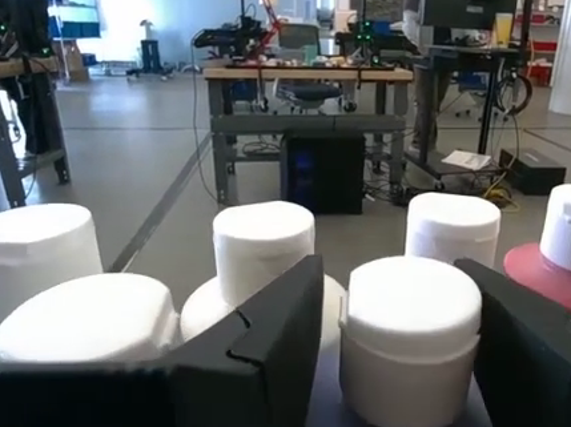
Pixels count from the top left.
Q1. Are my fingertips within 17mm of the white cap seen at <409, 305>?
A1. no

